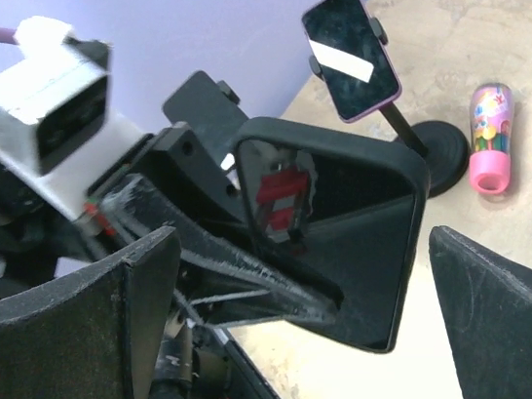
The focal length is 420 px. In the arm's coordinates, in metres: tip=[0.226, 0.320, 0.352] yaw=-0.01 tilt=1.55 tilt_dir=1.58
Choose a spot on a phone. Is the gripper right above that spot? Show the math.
Phone: at (357, 233)
Spot straight below the gripper: (384, 295)
Gap right in the image: about 0.007 m, ignoring height (the point only appears left of the landing spot because of the viewpoint)
Gap up in the image: about 0.012 m
Image right, in the arm's axes = (cos(yaw), sin(yaw)) = (cos(-0.01), sin(-0.01)) = (1.000, -0.010)
Image up, in the arm's axes = (-sin(yaw), cos(yaw)) = (0.010, 1.000)
Move = gap right * image right + gap up * image up = 0.007 * (1.000, -0.010) + 0.012 * (0.010, 1.000) = (0.007, 0.012) m
Goal = tip + move = (0.226, 0.320) + (0.007, 0.012) = (0.233, 0.332) m
Distance to move = sqrt(0.007^2 + 0.012^2) = 0.014 m
Lined up (within 0.02 m)? 0.014 < 0.02, so yes
